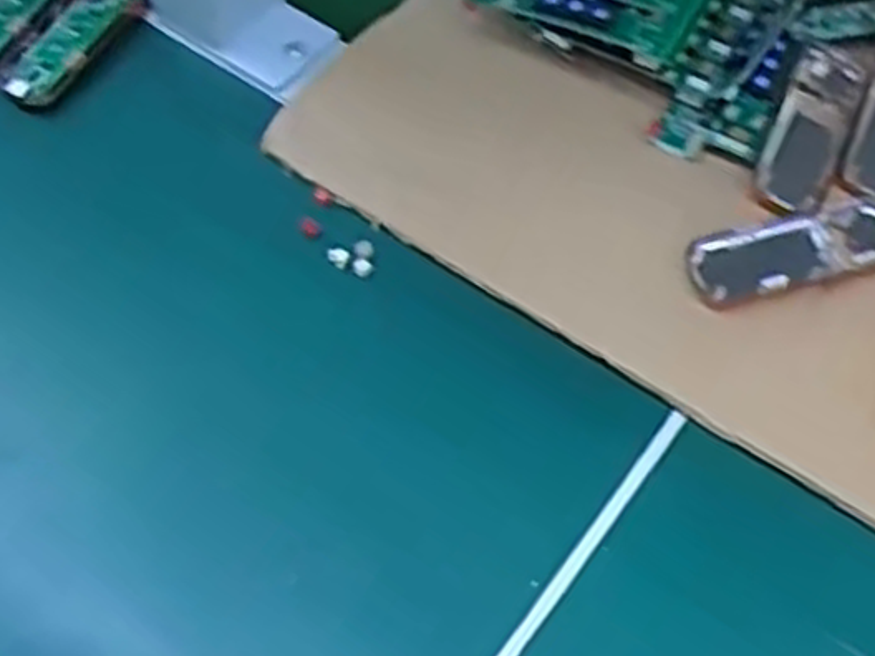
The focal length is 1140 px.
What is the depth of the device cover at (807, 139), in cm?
44.3
